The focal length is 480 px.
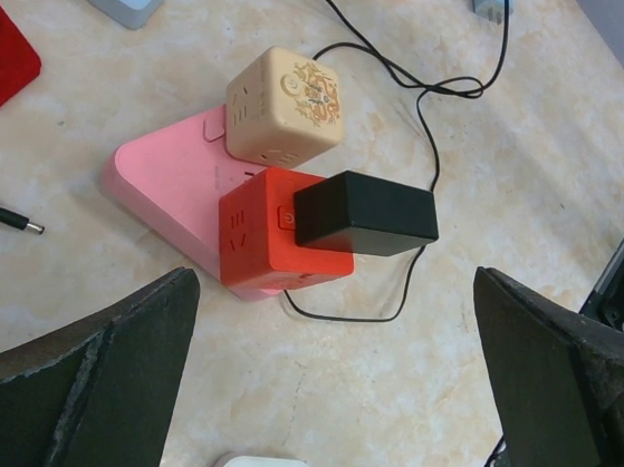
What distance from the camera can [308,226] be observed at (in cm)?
25.8

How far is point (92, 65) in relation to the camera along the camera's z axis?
33.9cm

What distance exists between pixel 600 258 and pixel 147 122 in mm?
478

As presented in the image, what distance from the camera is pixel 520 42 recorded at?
55.6cm

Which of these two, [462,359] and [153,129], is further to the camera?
[462,359]

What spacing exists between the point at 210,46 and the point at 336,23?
5.07 inches

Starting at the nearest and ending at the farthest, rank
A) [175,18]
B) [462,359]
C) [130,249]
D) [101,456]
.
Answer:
[101,456]
[130,249]
[175,18]
[462,359]

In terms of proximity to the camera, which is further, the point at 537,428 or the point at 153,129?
the point at 153,129

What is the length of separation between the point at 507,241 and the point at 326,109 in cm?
25.6

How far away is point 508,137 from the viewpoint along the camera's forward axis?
0.502 m

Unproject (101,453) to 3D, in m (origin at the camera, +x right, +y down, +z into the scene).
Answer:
(-0.039, 0.041, 0.092)

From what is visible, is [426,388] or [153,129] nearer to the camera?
[153,129]

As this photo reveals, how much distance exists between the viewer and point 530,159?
1.665 ft

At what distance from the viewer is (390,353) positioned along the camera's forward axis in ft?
1.242

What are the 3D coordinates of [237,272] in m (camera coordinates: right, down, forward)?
(-0.043, 0.022, 0.283)

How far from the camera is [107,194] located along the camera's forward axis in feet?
1.056

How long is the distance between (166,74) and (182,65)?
0.59 inches

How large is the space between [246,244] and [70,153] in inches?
5.53

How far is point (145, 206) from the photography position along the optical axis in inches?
11.56

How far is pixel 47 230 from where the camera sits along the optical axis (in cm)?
30.3

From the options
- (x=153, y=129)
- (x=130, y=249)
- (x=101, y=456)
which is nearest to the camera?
(x=101, y=456)

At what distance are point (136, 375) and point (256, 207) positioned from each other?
16.9cm

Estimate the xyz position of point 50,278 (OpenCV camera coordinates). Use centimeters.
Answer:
(-15.7, 2.7, 29.7)
